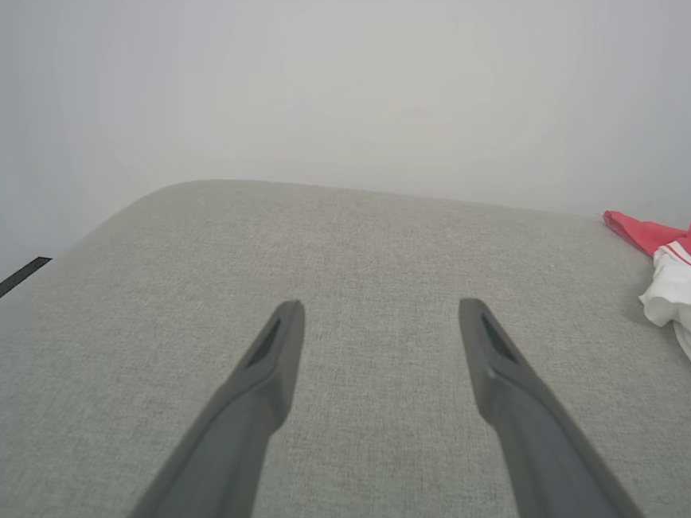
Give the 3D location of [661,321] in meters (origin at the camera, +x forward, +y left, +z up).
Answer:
(0.266, -0.232, -0.047)

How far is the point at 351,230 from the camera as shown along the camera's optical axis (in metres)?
0.394

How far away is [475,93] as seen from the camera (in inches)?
24.41

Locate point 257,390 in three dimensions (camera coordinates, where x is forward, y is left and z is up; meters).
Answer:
(0.077, 0.017, -0.025)

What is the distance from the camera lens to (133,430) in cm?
22.1

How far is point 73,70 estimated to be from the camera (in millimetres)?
700

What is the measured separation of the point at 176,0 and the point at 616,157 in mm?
770

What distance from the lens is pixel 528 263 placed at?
341 mm

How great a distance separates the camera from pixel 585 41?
552mm

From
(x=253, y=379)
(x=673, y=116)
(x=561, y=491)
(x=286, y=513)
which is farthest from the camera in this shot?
(x=673, y=116)

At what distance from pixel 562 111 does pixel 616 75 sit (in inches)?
3.73

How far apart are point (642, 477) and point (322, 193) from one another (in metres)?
0.397

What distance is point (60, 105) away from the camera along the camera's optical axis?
74.1cm

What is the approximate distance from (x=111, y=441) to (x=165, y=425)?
1.04 inches

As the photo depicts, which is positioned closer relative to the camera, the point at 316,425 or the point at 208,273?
the point at 316,425

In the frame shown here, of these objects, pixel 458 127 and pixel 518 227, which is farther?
pixel 458 127

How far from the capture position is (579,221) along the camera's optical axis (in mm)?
426

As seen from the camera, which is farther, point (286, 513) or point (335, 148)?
point (335, 148)

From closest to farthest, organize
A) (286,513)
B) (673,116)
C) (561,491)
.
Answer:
1. (561,491)
2. (286,513)
3. (673,116)

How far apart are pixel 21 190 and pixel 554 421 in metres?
1.075

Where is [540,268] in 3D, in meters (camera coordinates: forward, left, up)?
(0.334, -0.172, -0.009)

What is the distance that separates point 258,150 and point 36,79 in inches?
16.00

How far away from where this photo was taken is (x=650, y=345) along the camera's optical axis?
0.258 m
